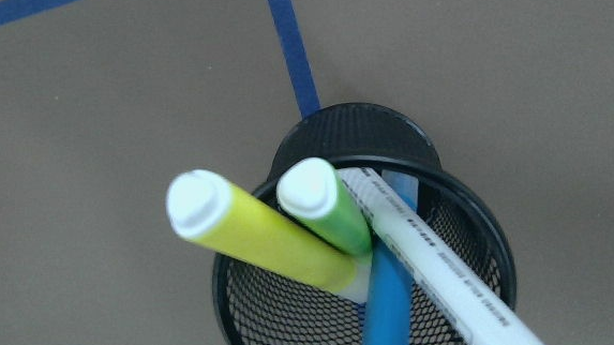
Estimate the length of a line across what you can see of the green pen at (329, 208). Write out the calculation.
Real size ≈ 1.4 cm
Opposite edges: (312, 231), (345, 188)
Size in pixels = sqrt((345 - 312)^2 + (231 - 188)^2) = 54 px
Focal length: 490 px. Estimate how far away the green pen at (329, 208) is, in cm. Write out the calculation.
Distance from the camera = focal length * real size / size in pixels = 490 * 1.4 / 54 = 12.7 cm
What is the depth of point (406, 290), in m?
0.153
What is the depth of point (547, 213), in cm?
23.5
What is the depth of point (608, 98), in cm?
21.8
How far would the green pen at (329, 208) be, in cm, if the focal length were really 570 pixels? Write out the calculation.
Distance from the camera = focal length * real size / size in pixels = 570 * 1.4 / 54 = 14.8 cm
